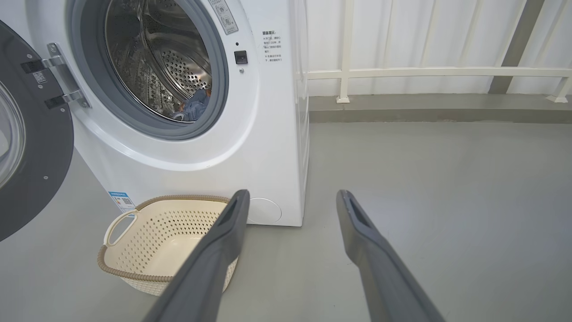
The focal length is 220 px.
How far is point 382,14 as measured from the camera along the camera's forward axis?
0.996 meters

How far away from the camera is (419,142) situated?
933 millimetres

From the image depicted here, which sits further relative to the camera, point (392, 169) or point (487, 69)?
point (487, 69)

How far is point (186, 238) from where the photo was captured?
24.01 inches

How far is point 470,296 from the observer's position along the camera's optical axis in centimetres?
41.9

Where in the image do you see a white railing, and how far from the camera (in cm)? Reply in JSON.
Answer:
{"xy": [424, 71], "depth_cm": 106.3}

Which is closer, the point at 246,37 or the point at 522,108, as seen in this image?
the point at 246,37

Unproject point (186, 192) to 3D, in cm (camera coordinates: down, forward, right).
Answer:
(8.5, 56.8, -26.3)

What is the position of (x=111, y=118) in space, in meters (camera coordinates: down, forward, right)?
(-0.098, 0.488, -0.405)

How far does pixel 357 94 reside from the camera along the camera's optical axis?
1.279 meters

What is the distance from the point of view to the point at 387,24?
1.016 metres

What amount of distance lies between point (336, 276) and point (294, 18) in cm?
51.7

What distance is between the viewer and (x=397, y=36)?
1.036 m

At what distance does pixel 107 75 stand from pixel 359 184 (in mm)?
756

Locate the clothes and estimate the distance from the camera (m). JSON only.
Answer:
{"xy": [195, 105], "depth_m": 0.657}

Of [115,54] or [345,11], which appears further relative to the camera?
[345,11]

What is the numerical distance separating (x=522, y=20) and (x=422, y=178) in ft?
3.186

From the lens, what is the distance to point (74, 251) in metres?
0.599

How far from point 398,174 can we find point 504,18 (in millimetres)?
950
